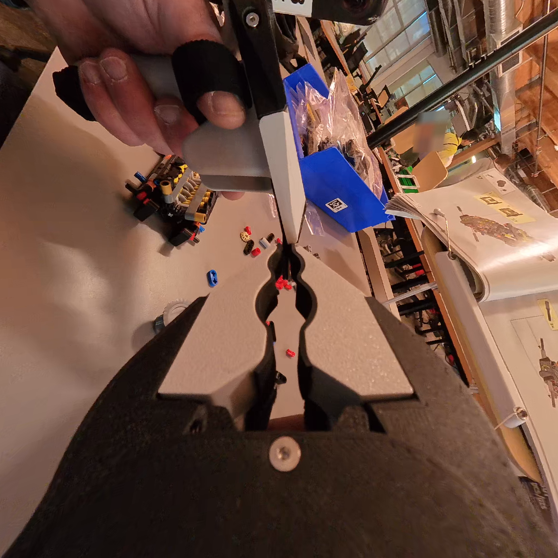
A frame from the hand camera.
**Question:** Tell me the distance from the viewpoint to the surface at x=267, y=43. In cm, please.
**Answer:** Approx. 11.3 cm.

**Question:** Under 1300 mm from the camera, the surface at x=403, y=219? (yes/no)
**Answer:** No.

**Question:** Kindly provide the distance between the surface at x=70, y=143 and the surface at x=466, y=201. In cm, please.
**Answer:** Approx. 51.2 cm.

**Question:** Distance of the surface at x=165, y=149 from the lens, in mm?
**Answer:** Approx. 170 mm.

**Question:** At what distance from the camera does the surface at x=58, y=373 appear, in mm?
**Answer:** Approx. 147 mm.

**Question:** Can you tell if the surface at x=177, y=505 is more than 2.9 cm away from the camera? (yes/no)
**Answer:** Yes.

